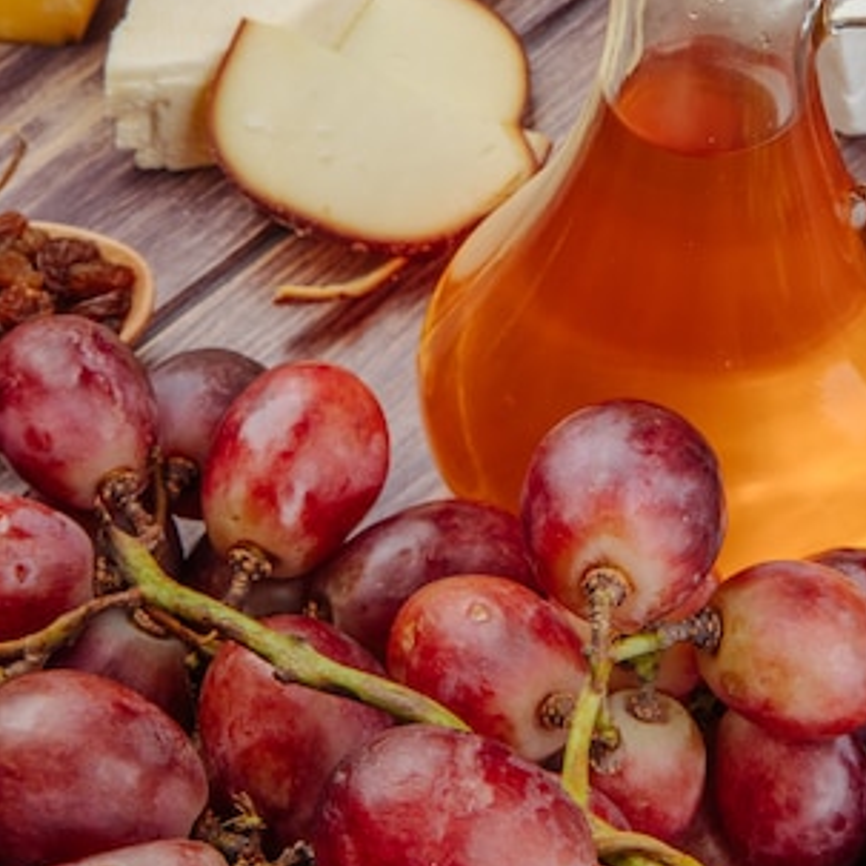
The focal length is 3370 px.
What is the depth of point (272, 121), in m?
0.588
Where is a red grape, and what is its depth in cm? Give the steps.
Location: (624, 507)
Endpoints: (604, 404), (644, 624)
Apparent size = √((644 - 604)² + (624 - 404)²) = 224 px
Real size ≈ 3.0 cm
Distance = focal length × real size / apparent size = 3370 × 3.0 / 224 = 45.1 cm
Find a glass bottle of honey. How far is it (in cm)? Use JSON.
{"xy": [730, 147], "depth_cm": 48.5}
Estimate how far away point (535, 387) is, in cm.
50.6
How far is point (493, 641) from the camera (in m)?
0.440
